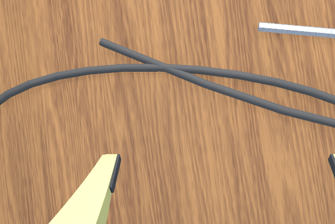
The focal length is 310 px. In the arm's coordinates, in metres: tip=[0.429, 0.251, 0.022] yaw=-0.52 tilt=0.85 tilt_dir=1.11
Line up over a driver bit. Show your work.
Driver bit: at (308, 30)
Spot straight below the gripper: (222, 155)
Gap right in the image ≈ 0.053 m
Gap up in the image ≈ 0.077 m
Image right, in the arm's axes = (cos(yaw), sin(yaw)) = (cos(-0.52), sin(-0.52)) = (0.868, -0.497)
Image up, in the arm's axes = (-sin(yaw), cos(yaw)) = (0.497, 0.868)
Move = gap right * image right + gap up * image up = 0.053 * (0.868, -0.497) + 0.077 * (0.497, 0.868) = (0.084, 0.040) m
New position = tip + move = (0.429, 0.251) + (0.084, 0.040) = (0.513, 0.291) m
Distance to move = sqrt(0.084^2 + 0.040^2) = 0.093 m
Lined up before moving (within 0.02 m)? 0.093 >= 0.02, so no
